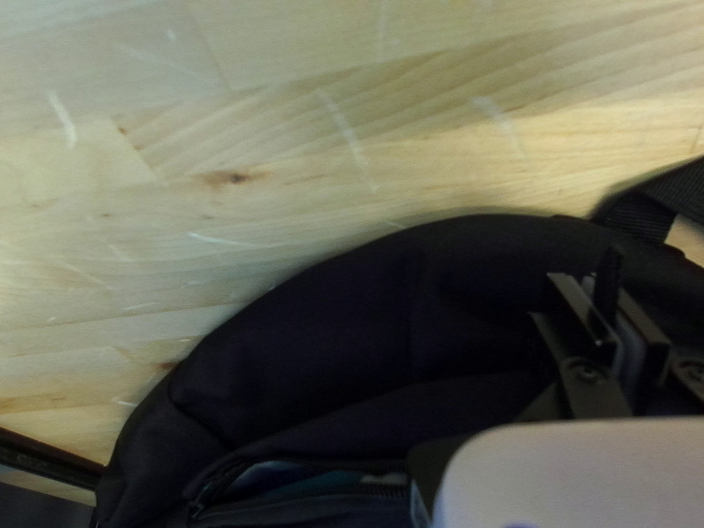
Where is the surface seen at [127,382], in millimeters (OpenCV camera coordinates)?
(-145, 77, 338)

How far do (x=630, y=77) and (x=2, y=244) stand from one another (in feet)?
0.78

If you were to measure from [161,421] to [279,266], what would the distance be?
0.430 ft

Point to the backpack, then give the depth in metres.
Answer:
[373,333], 0.219 metres

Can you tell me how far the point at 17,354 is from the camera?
302mm

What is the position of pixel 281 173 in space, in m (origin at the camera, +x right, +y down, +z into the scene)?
(-0.024, -0.031, 0.180)

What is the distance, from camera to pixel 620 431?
7.7cm

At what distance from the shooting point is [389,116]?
6.29 inches

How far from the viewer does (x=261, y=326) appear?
235 millimetres

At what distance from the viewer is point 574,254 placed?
189mm

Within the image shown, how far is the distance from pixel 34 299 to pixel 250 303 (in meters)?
0.10

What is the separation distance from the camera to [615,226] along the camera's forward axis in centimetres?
19.3

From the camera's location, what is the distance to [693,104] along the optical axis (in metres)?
0.15

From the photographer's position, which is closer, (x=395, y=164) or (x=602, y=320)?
(x=602, y=320)

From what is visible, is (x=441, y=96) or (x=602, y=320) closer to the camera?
(x=602, y=320)

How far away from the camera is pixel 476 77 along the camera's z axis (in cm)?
14.8

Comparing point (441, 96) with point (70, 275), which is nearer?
point (441, 96)

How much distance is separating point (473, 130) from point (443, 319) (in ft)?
0.24
